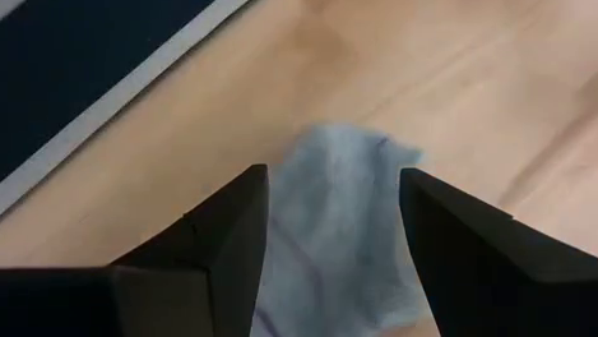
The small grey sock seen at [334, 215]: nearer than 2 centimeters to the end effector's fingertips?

no

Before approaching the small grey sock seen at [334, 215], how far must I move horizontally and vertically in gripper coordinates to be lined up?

right by 0.4 centimeters, then down by 3.2 centimeters

